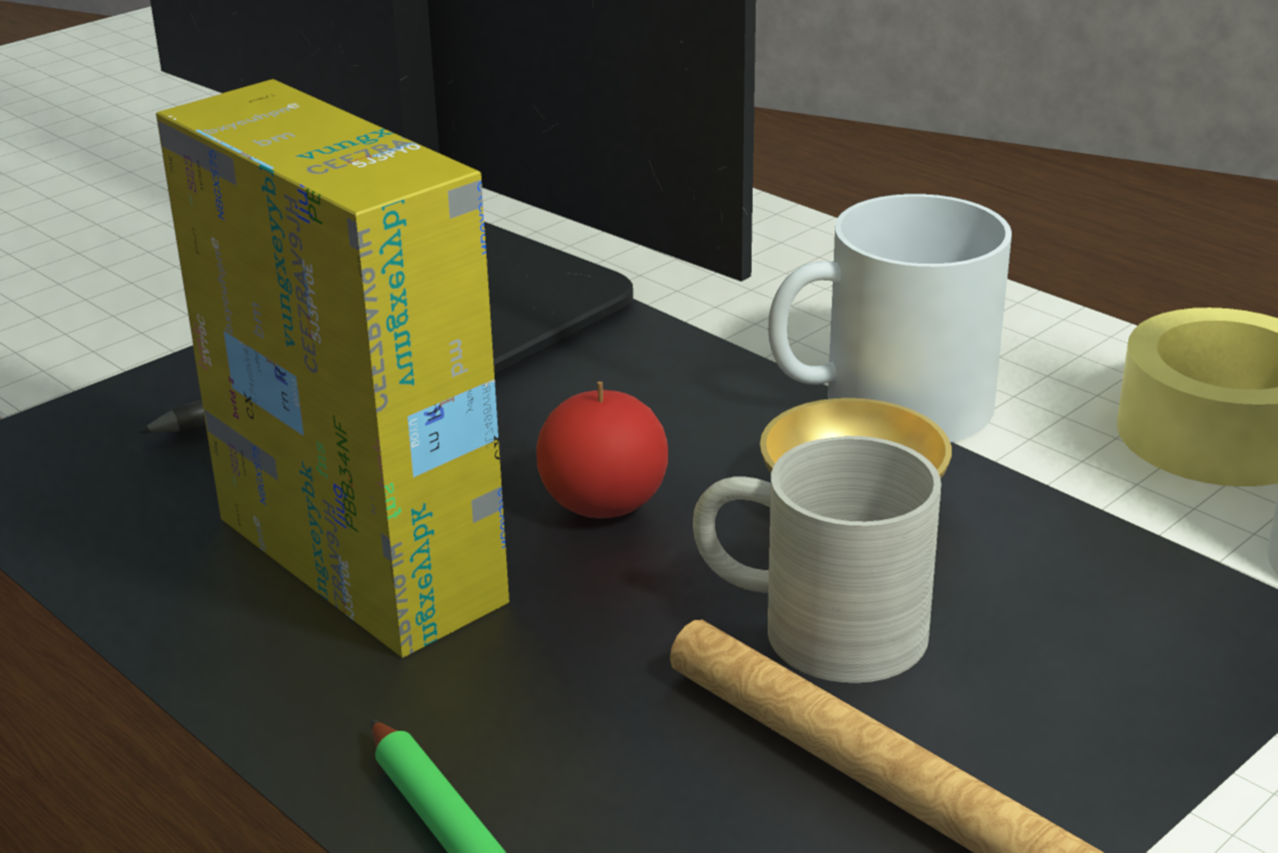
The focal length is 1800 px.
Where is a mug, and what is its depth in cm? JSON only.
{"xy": [910, 309], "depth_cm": 91.0}
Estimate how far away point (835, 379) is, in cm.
96.6
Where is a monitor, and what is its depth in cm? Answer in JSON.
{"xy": [528, 119], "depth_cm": 98.4}
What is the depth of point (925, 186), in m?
3.065
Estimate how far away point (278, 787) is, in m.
0.728
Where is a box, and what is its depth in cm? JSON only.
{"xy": [343, 354], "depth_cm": 73.8}
